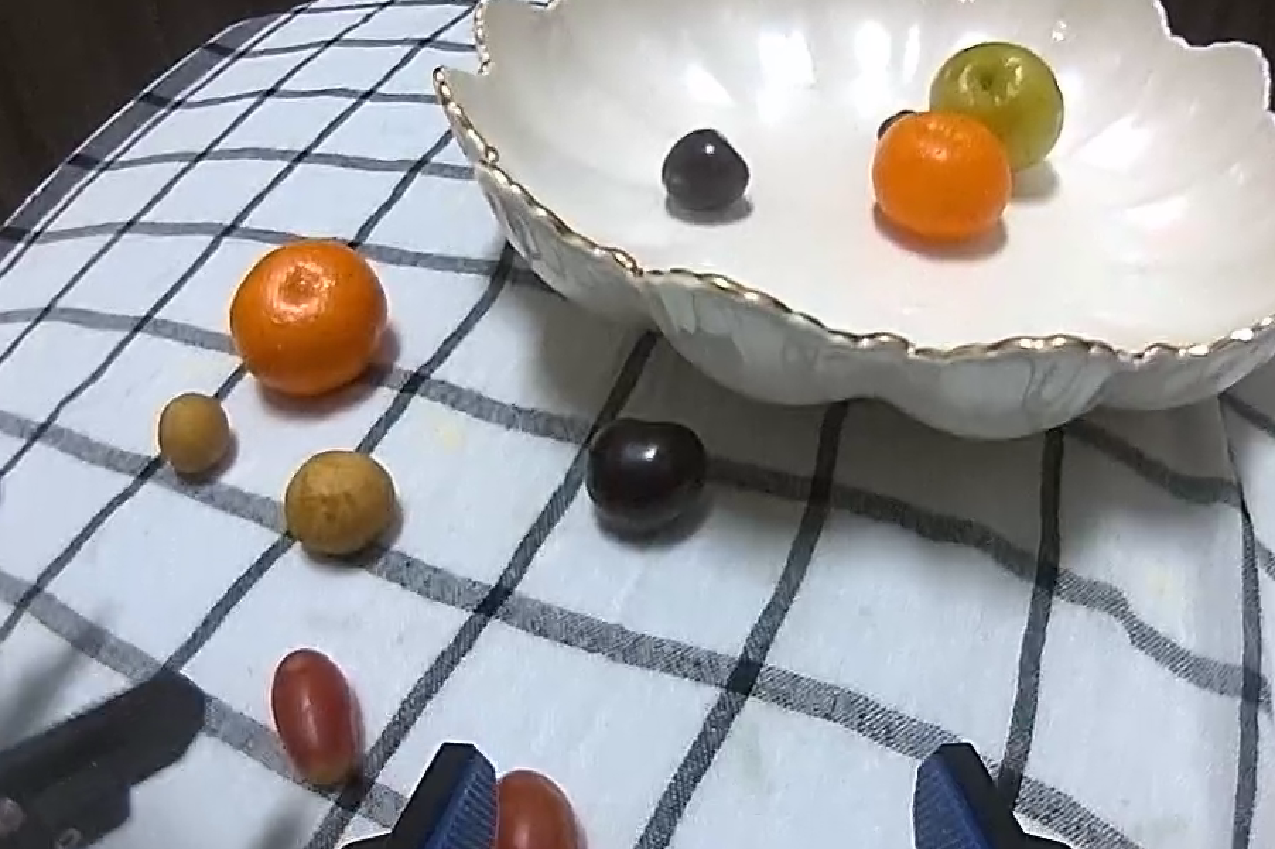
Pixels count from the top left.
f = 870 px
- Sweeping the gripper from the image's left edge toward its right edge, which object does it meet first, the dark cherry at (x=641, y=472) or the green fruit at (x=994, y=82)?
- the dark cherry
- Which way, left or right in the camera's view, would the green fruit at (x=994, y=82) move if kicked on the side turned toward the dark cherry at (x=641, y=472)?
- right
